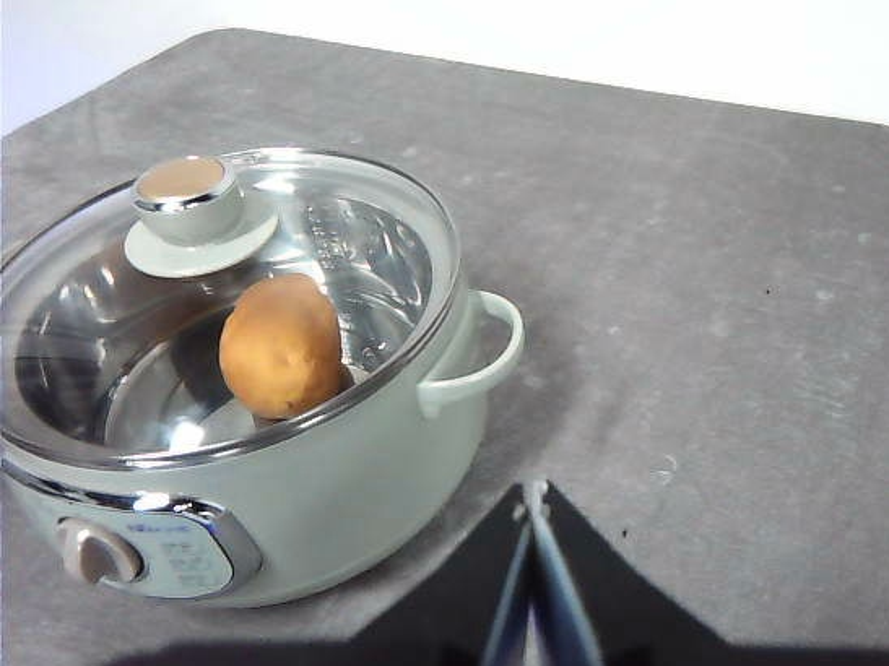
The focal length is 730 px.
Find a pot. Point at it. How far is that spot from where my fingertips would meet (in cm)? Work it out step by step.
Where the fingertips would meet: pixel (532, 501), depth ≈ 13.4 cm
Pot: pixel (164, 493), depth ≈ 30.1 cm
Forward = object depth - fingertip depth = 30.1 - 13.4 = 16.7 cm
Right of the fingertips ≈ -15.0 cm
Down from the fingertips ≈ 2.9 cm
Total distance = sqrt(forward^2 + right^2 + down^2) = sqrt(16.7^2 + (-15.0)^2 + 2.9^2) = 22.6 cm
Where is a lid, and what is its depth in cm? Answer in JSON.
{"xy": [114, 382], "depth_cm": 42.6}
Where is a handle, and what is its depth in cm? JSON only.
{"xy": [449, 390], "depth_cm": 33.3}
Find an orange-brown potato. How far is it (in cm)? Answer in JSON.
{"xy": [283, 369], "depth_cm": 38.2}
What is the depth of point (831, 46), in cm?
68.8
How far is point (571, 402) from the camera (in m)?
0.480
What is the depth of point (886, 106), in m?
0.702
